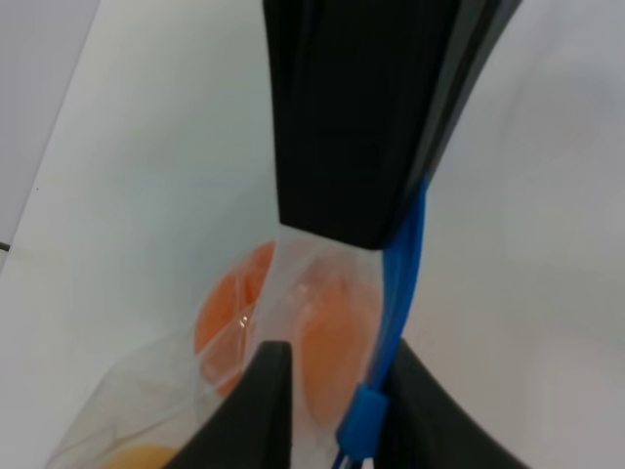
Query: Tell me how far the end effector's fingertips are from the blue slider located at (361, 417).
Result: 1.7 centimeters
